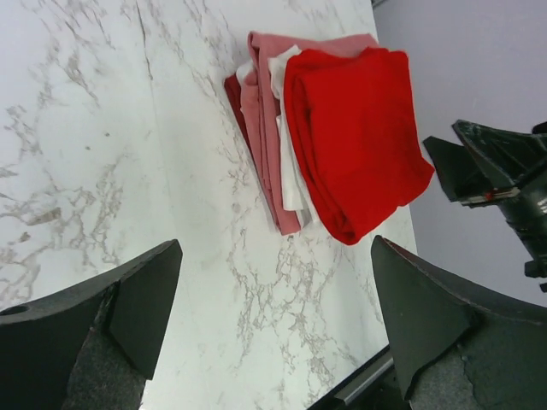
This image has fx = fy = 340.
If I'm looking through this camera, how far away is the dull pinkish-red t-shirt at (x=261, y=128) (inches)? 15.8 in
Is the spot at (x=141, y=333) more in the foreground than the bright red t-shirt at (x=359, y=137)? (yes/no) yes
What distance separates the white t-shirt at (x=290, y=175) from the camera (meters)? 0.406 m
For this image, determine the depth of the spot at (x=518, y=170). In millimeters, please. 334 mm
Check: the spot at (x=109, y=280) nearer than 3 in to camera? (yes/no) no
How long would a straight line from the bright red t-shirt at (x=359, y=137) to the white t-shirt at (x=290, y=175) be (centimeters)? 9.5 cm
